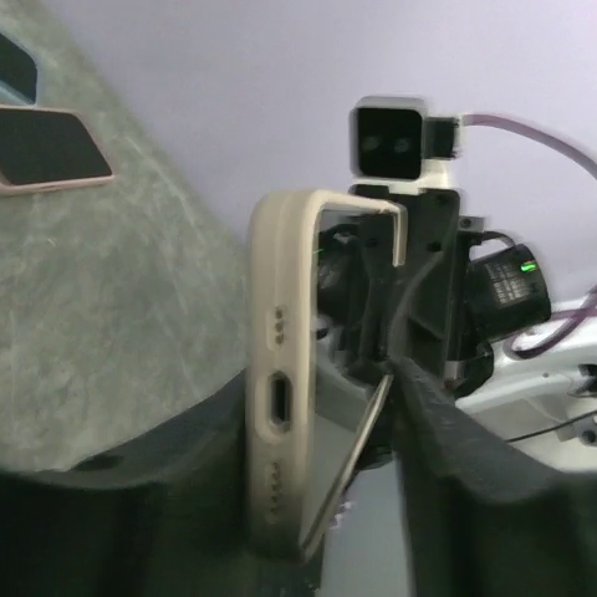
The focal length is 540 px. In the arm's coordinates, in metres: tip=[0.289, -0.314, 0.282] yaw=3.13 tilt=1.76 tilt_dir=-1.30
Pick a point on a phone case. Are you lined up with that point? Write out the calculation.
Phone case: pixel (284, 220)
Going straight down, the gripper lands: left of the image
Gap right in the image ≈ -0.051 m, after correcting for the viewing angle (in raw pixels, the point is right of the landing spot)
Gap up in the image ≈ -0.032 m
Image right, in the arm's axes = (cos(yaw), sin(yaw)) = (cos(3.13), sin(3.13)) = (-1.000, 0.012)
Image up, in the arm's axes = (-sin(yaw), cos(yaw)) = (-0.012, -1.000)
Move = gap right * image right + gap up * image up = -0.051 * (-1.000, 0.012) + (-0.032) * (-0.012, -1.000) = (0.051, 0.031) m
Target = tip + move = (0.289, -0.314) + (0.051, 0.031) = (0.340, -0.283) m
Length of the move = sqrt(0.051^2 + 0.031^2) = 0.060 m
Lined up (within 0.02 m)? 0.060 >= 0.02, so no
